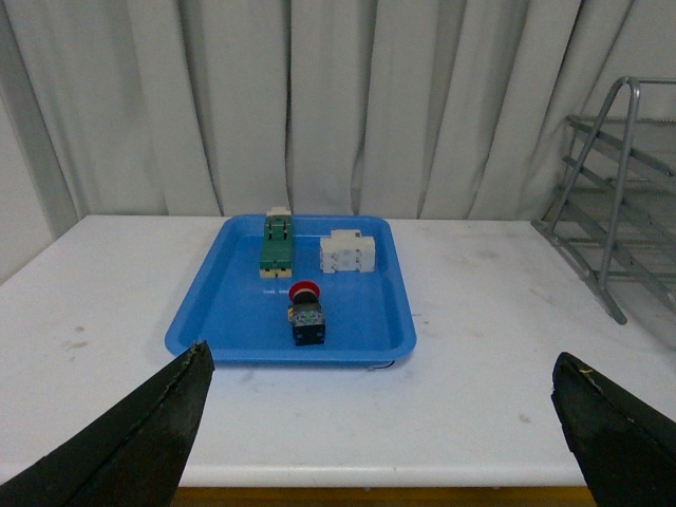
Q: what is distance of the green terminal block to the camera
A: Its depth is about 22.8 inches.
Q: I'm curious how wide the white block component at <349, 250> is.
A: I'd estimate 3.0 inches.
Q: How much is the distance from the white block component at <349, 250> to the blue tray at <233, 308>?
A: Best guess: 7.0 inches.
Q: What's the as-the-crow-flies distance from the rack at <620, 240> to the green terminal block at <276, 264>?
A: Somewhere around 18.6 inches.
